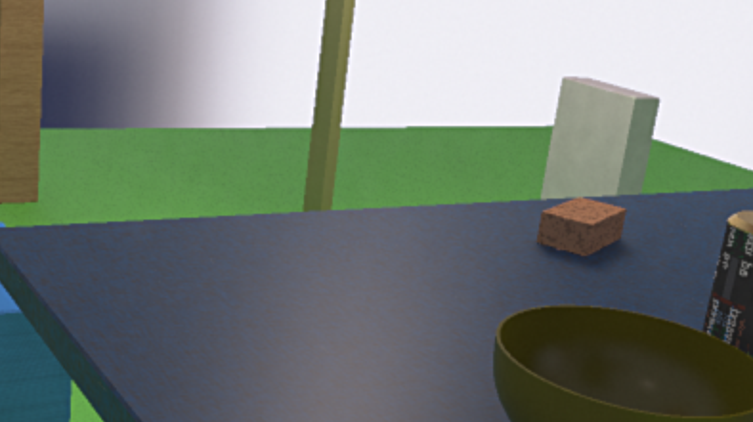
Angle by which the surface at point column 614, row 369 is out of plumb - 30 deg
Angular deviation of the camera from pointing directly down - 75 deg
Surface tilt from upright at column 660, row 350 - 10 deg
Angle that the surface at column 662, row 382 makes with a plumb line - 31 deg
